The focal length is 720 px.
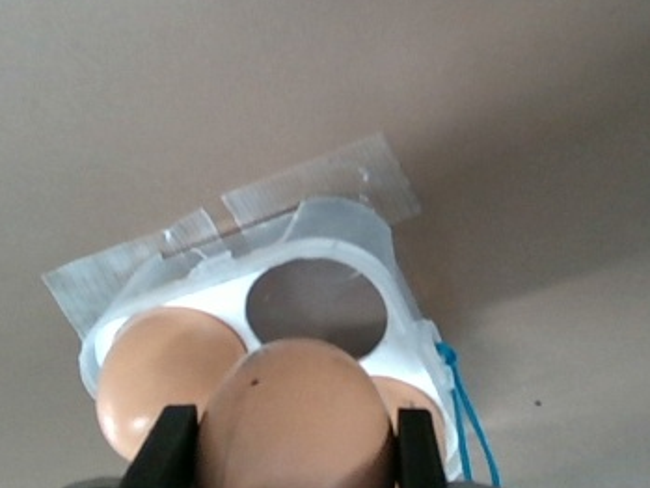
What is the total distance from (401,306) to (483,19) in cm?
8.5

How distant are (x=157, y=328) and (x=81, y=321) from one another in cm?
6.3

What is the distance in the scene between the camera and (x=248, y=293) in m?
0.216

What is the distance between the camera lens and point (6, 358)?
0.278 m

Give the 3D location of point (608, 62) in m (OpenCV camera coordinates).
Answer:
(0.081, -0.052, 0.200)

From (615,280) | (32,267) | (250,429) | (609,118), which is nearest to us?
(250,429)

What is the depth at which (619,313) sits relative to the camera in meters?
0.240

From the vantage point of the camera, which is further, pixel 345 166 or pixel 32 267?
pixel 32 267

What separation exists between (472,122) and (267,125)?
0.062 m

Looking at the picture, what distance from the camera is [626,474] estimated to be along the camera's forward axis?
10.75 inches

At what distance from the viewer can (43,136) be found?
0.758ft

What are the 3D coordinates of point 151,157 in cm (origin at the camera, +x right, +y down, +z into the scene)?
(-5.5, -2.8, 23.0)

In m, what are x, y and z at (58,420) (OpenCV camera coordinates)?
(-0.104, 0.068, 0.290)

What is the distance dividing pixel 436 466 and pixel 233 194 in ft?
0.410

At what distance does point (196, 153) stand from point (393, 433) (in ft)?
0.376

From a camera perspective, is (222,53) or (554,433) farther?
(554,433)

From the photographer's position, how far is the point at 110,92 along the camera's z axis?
0.221 meters

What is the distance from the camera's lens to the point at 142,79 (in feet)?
0.715

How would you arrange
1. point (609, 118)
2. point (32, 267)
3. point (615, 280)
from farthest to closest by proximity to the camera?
point (32, 267) > point (615, 280) > point (609, 118)

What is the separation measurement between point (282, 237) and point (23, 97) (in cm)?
9.3

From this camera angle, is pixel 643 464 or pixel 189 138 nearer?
pixel 189 138

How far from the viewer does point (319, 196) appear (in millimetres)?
231

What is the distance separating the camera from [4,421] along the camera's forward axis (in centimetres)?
29.4
